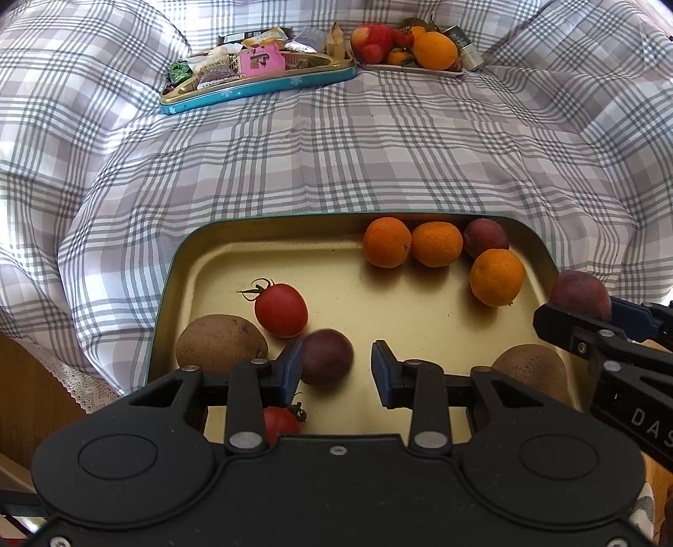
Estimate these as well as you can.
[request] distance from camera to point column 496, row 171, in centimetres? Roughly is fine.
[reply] About 28 cm
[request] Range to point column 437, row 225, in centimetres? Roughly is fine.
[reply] About 24 cm
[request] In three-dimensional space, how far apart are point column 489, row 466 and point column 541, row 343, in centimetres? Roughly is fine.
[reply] About 22 cm
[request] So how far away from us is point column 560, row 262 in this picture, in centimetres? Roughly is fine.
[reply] About 25 cm
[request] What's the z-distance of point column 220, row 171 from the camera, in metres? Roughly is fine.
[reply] About 0.29 m
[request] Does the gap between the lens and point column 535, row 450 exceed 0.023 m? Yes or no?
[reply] Yes
